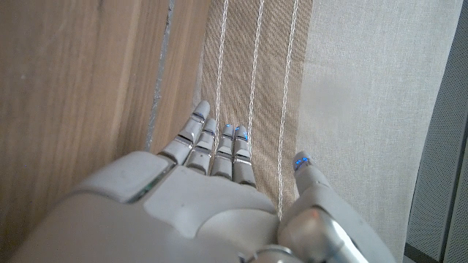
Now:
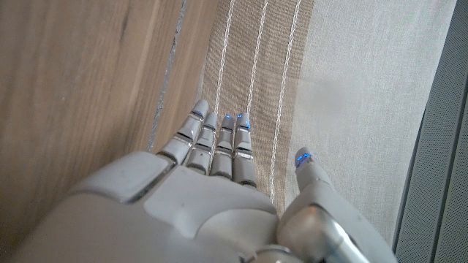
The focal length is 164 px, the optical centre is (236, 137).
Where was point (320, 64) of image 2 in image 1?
[327, 44]
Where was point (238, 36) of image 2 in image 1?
[237, 18]
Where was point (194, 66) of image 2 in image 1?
[192, 52]
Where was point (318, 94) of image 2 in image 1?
[325, 77]
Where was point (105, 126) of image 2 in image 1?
[90, 117]
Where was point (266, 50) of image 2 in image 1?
[267, 33]
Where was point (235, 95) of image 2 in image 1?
[236, 83]
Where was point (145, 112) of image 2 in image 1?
[140, 101]
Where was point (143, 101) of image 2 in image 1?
[136, 88]
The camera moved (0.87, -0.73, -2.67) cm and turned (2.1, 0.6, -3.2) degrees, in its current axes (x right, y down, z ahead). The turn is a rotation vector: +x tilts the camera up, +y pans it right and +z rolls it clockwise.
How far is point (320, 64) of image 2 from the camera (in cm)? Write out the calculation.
Same point in image 1: (327, 44)
Lens distortion: small, but non-square pixels can throw off triangulation
Depth ≈ 55.7 cm
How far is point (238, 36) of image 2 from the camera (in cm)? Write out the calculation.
Same point in image 1: (237, 18)
Lens distortion: small, but non-square pixels can throw off triangulation
Depth ≈ 53.1 cm
